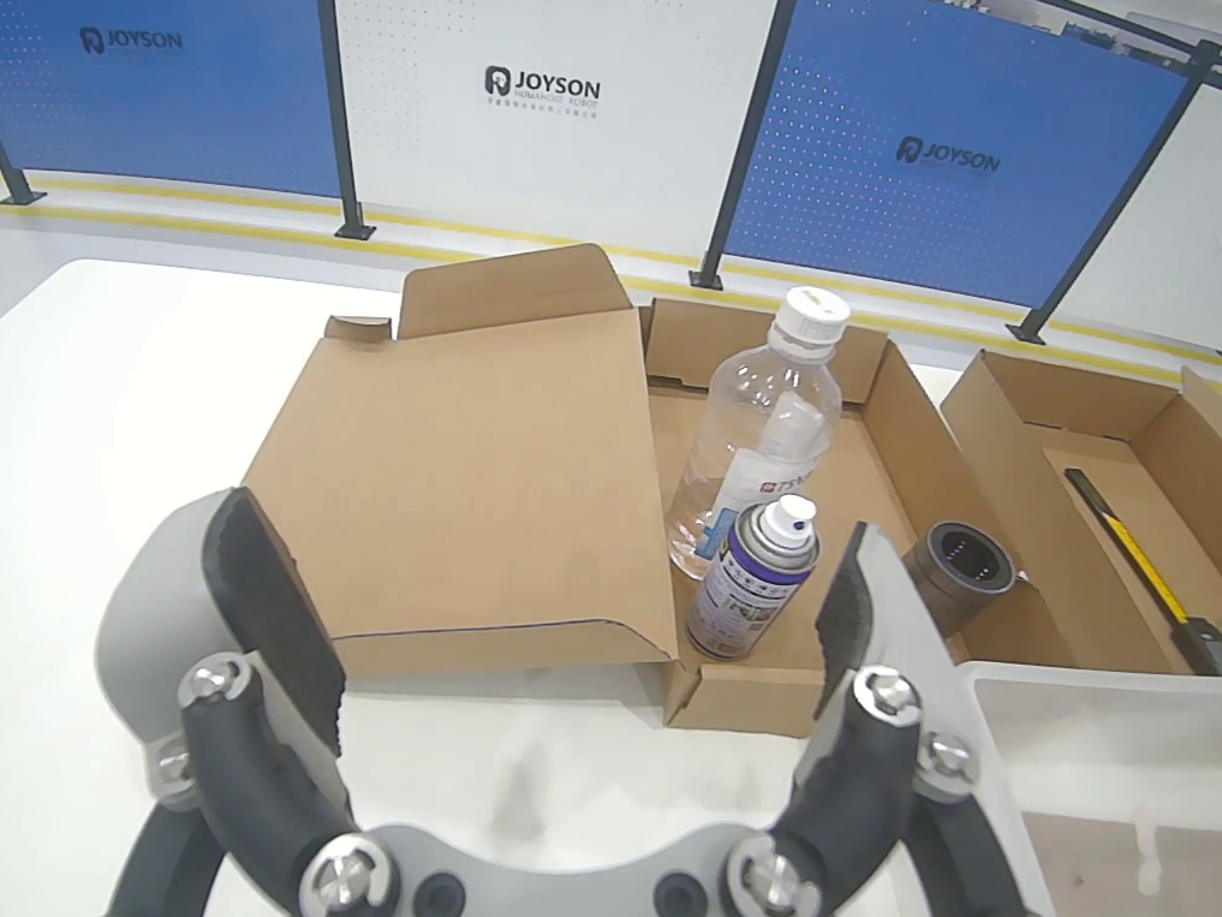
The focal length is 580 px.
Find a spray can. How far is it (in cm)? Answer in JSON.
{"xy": [770, 547], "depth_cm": 26.5}
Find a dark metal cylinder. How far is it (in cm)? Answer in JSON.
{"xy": [958, 569], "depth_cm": 32.4}
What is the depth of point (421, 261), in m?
2.184
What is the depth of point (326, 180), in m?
2.220
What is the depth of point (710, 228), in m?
2.248
